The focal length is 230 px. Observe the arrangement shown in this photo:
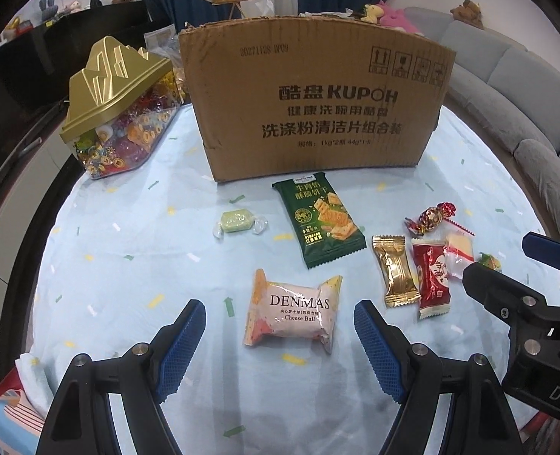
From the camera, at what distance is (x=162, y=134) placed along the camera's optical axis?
30.5cm

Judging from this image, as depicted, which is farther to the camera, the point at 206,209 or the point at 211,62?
the point at 206,209

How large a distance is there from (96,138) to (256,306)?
0.28m

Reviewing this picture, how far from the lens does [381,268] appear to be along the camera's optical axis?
0.546ft

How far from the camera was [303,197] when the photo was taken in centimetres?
19.8

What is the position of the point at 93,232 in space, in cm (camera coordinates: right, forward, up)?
(-21.2, 20.2, -0.2)

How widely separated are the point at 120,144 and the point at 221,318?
0.25 meters

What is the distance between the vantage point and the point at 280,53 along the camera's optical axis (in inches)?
5.06

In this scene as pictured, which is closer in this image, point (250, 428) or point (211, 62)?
point (250, 428)

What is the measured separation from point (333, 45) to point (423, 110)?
10.9 cm

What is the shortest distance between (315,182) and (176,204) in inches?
5.39

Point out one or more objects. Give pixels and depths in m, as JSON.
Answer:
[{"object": "gold packet", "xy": [396, 272], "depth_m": 0.157}, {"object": "green cracker pack", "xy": [322, 223], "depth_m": 0.182}, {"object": "open cardboard box", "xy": [313, 110], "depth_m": 0.170}, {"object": "pale green candy", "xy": [239, 223], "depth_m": 0.189}, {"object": "red packet", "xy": [434, 278], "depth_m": 0.141}]

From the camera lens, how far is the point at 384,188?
21.6 cm

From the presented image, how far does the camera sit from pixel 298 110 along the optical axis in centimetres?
16.9

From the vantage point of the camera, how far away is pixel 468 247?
0.16 m

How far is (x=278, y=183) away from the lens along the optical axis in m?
0.21

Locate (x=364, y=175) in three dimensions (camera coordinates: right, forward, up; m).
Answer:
(0.088, 0.227, 0.055)
